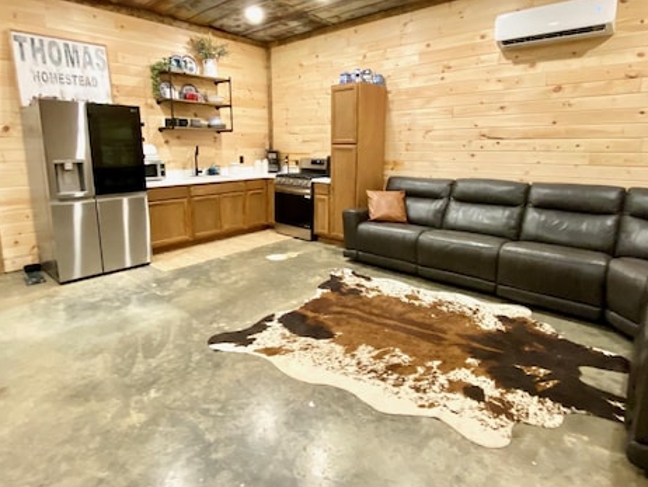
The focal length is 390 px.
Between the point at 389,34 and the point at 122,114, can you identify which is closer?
the point at 122,114

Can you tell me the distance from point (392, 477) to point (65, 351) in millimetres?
2202

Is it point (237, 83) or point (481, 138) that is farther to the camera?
point (237, 83)

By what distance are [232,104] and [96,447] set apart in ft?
16.0

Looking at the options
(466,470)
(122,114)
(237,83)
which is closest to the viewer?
(466,470)

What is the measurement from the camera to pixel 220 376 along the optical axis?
2370mm

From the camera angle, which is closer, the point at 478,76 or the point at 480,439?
the point at 480,439

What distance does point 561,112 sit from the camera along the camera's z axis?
363 cm

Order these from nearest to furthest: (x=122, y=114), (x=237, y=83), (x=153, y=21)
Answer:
(x=122, y=114)
(x=153, y=21)
(x=237, y=83)

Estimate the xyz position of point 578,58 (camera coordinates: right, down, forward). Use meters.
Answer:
(2.36, -1.73, 3.45)

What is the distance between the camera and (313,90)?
18.2 ft

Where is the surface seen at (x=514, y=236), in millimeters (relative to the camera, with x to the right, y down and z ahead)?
(1829, -88, 3741)

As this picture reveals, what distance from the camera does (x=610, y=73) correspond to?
3321 mm

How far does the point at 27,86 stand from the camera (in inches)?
147

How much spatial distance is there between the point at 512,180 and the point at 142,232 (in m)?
4.02

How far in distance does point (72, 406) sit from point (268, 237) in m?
3.53

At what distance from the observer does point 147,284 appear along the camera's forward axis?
3.78m

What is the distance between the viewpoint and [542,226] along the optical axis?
3.58 metres

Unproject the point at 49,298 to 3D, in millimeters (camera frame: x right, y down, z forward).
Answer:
(-2413, 462, 3437)

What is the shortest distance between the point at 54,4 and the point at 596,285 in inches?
223

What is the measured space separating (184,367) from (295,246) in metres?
2.74

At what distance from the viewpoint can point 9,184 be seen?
3.87m

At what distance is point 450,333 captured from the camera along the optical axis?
2.85 m
